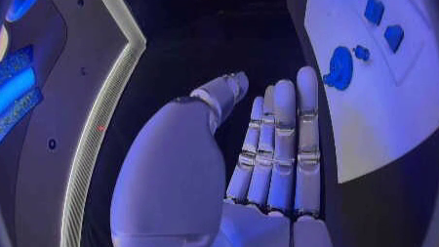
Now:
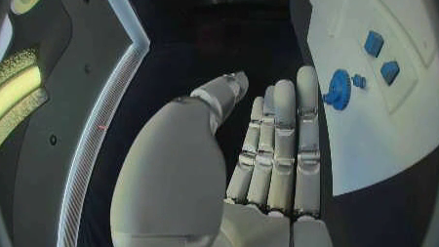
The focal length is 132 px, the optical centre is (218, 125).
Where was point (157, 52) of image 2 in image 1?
[154, 49]
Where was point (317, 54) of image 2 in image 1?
[315, 36]
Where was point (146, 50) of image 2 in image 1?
[143, 48]
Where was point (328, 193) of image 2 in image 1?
[332, 182]
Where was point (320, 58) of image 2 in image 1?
[318, 39]
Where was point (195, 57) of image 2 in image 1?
[192, 51]
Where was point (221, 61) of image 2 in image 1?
[218, 54]
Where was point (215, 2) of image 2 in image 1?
out of view
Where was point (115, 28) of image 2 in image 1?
[111, 29]
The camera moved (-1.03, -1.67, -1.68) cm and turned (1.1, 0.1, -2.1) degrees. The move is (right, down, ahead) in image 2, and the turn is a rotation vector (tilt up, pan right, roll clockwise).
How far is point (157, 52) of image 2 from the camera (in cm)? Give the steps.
In image 1: (154, 49)
Lens distortion: too large to triangulate
Depth ≈ 140.6 cm
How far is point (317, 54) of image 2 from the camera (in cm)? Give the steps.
In image 1: (315, 36)
Lens distortion: too large to triangulate
Depth ≈ 27.5 cm
